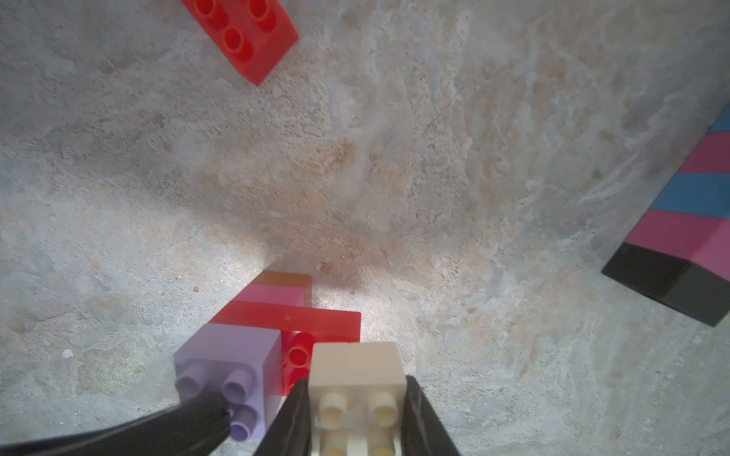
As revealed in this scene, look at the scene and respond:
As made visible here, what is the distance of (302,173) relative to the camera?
0.145 metres

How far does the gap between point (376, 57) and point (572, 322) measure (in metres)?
0.182

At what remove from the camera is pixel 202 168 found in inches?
5.80

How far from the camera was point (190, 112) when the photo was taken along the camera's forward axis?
140 mm

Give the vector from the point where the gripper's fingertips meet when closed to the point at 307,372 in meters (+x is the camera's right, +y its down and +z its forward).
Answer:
(-0.020, 0.001, 0.013)

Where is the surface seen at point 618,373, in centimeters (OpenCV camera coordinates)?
(17.0, 7.8, 16.3)

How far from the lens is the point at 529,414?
17.5 centimetres

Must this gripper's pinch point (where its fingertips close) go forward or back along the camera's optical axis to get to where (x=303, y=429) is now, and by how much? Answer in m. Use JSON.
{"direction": "back", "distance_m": 0.020}

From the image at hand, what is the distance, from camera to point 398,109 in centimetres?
13.4

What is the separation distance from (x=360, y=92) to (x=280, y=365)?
0.126 metres

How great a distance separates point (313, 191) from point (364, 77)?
2.41 inches

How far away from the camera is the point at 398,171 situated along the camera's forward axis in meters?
0.141

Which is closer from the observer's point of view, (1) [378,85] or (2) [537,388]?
(1) [378,85]

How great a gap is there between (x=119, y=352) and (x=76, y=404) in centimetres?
6.6

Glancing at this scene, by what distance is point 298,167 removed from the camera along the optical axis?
5.67 inches

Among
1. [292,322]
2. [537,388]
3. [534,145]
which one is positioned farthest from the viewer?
[537,388]

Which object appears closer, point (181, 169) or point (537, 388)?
point (181, 169)

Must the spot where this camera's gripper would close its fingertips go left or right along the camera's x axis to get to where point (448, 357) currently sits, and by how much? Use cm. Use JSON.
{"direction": "right", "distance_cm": 6.2}

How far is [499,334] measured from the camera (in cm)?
16.2

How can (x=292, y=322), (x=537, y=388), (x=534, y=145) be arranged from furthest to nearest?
1. (x=537, y=388)
2. (x=534, y=145)
3. (x=292, y=322)

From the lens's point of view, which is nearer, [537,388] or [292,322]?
[292,322]

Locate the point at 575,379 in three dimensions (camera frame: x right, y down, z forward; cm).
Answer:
(14.5, 8.4, 16.6)

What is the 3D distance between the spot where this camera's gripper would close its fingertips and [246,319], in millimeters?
53

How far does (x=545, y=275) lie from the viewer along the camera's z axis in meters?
0.150

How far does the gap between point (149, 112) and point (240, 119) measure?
0.168 feet

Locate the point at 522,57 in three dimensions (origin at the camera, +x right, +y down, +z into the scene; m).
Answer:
(0.082, -0.083, 0.124)

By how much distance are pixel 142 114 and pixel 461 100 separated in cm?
17.2
